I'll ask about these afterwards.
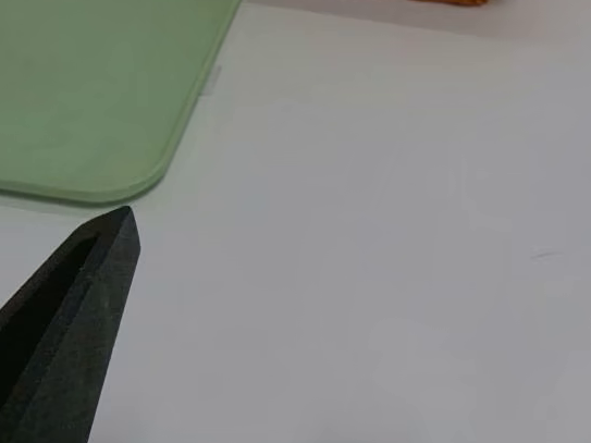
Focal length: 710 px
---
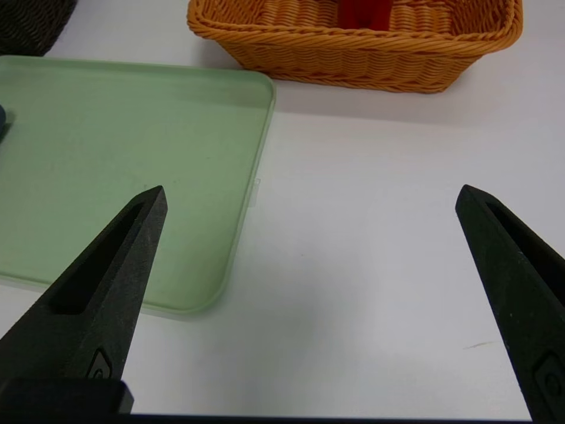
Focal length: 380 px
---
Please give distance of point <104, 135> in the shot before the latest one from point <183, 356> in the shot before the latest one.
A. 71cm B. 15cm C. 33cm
B
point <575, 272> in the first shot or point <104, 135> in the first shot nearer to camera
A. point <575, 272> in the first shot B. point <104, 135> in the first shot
A
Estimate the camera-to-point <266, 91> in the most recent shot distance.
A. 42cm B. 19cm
A
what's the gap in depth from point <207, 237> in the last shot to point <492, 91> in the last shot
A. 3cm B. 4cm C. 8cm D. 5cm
D
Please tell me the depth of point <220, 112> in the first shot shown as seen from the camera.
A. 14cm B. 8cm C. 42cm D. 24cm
C
